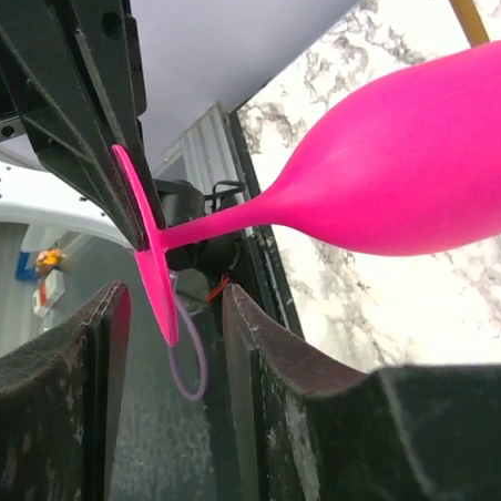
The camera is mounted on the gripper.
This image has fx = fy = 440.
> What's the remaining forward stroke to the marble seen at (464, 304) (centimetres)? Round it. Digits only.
10
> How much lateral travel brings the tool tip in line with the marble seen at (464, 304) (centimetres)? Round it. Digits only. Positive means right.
+23
